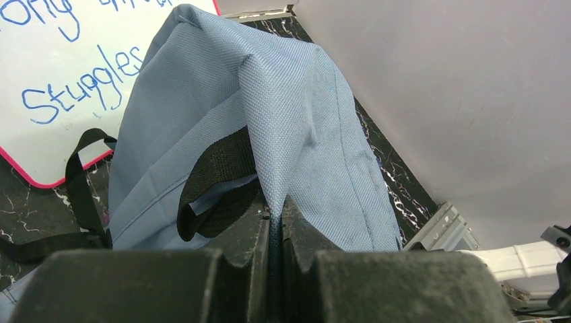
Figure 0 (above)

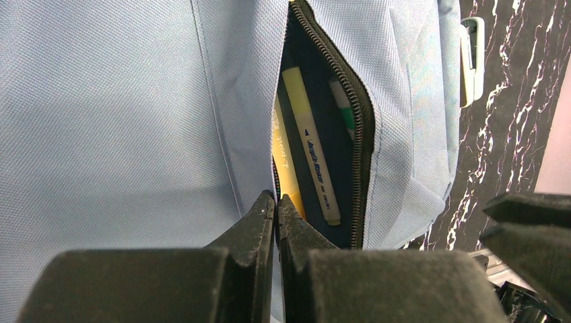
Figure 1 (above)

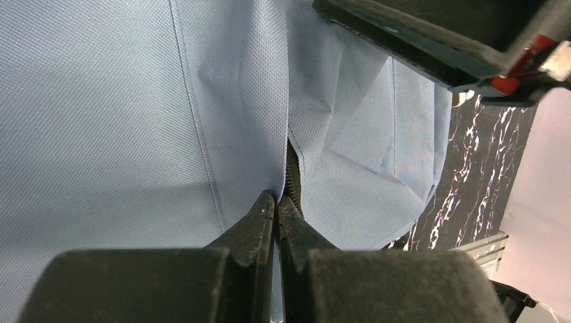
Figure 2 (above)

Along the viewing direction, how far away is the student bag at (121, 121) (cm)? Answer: 14.6
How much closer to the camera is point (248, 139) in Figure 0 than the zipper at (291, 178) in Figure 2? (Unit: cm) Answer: 2.2
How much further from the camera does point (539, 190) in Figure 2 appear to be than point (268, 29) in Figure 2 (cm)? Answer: 46.7
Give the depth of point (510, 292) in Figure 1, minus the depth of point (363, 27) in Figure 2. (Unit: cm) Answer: 26.8
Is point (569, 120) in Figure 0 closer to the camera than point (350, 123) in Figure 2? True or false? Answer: false
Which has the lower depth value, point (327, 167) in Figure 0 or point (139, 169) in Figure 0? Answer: point (327, 167) in Figure 0
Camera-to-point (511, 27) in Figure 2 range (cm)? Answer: 8.3
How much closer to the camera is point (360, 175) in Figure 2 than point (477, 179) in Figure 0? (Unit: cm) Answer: 46.8
